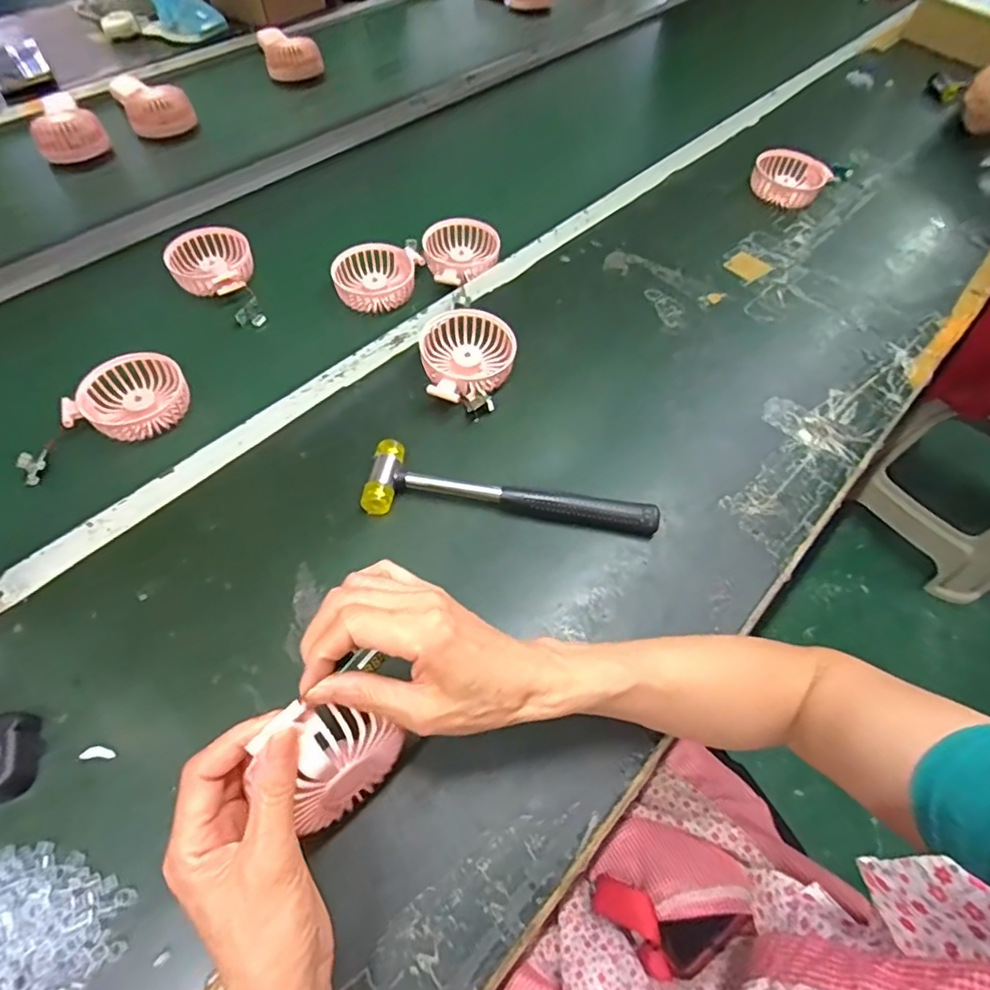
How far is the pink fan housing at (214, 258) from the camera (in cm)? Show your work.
Endpoints: (163, 262), (254, 262)
Real span ≈ 10.2 cm
Span in pixels = 254 − 163 = 91 px
Focal length ≈ 580 px
Distance from the camera = focal length × real span ÷ span in pixels = 580 × 10.2 ÷ 91 = 65.0 cm
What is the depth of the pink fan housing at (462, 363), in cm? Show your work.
Endpoints: (473, 308), (473, 418)
Real span ≈ 10.6 cm
Span in pixels = 418 − 308 = 110 px
Distance from the camera = focal length × real span ÷ span in pixels = 580 × 10.6 ÷ 110 = 55.9 cm
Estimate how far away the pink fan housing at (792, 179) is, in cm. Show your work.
Endpoints: (749, 179), (833, 179)
Real span ≈ 11.3 cm
Span in pixels = 833 − 749 = 84 px
Distance from the camera = focal length × real span ÷ span in pixels = 580 × 11.3 ÷ 84 = 78.0 cm
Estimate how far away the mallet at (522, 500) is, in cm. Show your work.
Endpoints: (363, 485), (659, 509)
Real span ≈ 24.6 cm
Span in pixels = √((659 − 363)² + (509 − 485)²) = 297 px
Distance from the camera = focal length × real span ÷ span in pixels = 580 × 24.6 ÷ 297 = 48.0 cm
